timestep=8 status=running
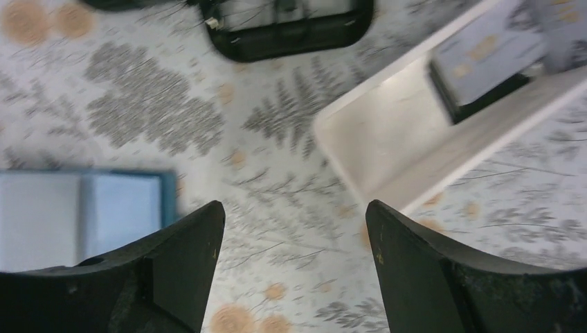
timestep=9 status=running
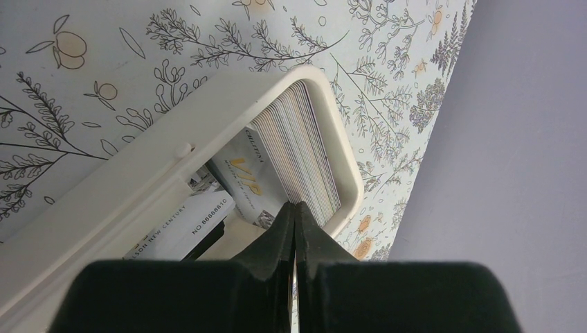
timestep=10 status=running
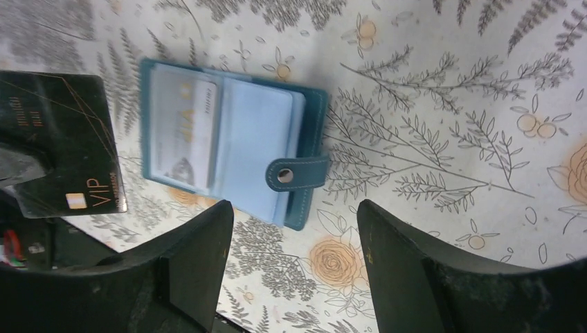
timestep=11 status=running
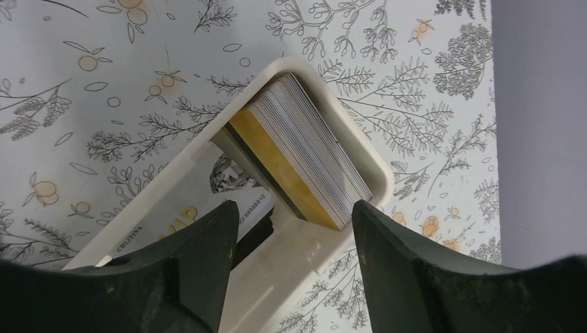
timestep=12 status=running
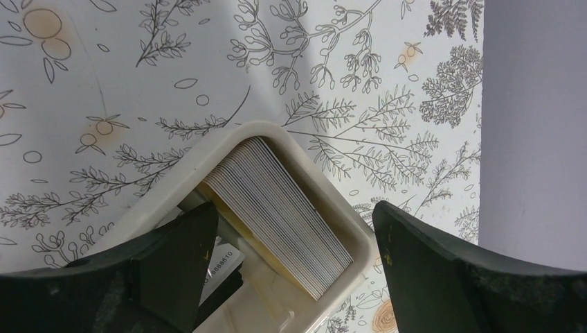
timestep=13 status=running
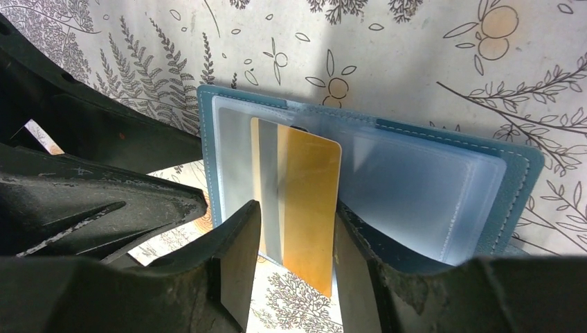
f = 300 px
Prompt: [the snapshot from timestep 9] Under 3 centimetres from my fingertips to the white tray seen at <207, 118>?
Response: no

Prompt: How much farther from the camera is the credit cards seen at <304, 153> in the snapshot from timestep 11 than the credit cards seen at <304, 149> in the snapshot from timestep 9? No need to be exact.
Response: 2 centimetres

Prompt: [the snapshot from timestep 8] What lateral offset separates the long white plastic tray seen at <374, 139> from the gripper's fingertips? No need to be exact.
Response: right by 7 centimetres

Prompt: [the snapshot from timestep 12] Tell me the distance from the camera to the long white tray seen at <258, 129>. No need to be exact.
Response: approx. 12 centimetres

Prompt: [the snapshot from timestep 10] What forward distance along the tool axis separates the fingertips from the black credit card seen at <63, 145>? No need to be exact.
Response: approx. 3 centimetres

